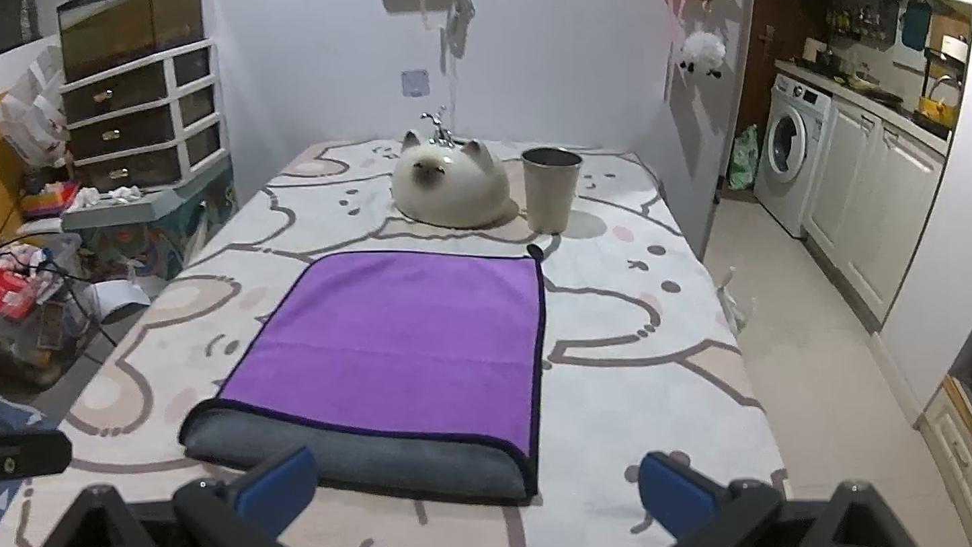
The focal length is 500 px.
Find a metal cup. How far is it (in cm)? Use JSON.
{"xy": [551, 171], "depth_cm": 60.8}
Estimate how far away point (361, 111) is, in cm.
98.6
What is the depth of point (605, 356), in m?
0.48
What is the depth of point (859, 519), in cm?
6.9
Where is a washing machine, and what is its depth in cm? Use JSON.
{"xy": [801, 122], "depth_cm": 205.5}
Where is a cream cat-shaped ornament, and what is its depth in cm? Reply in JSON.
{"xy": [446, 184], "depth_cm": 64.7}
